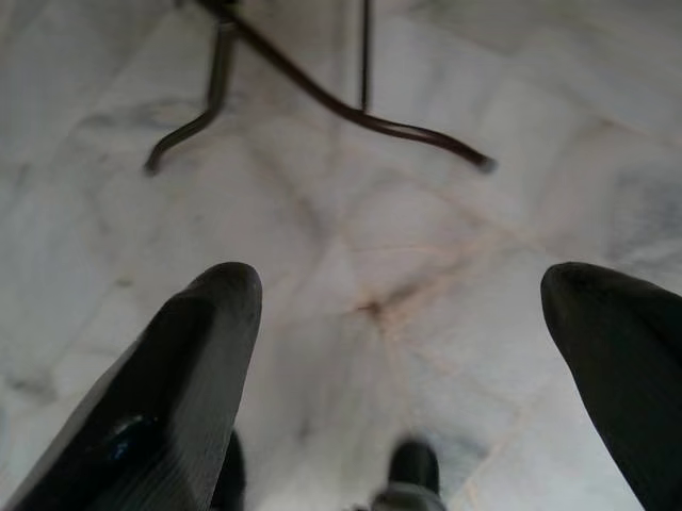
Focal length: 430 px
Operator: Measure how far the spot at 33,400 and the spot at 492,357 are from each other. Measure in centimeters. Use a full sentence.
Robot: The segment joining the spot at 33,400 and the spot at 492,357 has a length of 82.7cm.
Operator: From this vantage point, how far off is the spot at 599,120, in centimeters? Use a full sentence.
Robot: The depth of the spot at 599,120 is 82.3cm.
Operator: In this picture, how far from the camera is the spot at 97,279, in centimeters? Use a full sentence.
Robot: The camera's distance to the spot at 97,279 comes out to 83.4cm.
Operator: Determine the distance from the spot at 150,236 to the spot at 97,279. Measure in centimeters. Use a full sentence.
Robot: As the crow flies, the spot at 150,236 to the spot at 97,279 is 13.2cm.
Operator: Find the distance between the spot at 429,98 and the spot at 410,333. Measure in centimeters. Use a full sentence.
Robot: The spot at 429,98 and the spot at 410,333 are 46.1cm apart.
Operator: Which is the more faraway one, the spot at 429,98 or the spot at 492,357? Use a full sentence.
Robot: Comparing the spot at 429,98 with the spot at 492,357, the object at greater depth is the spot at 429,98.
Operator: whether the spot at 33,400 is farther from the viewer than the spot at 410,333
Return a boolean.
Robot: True
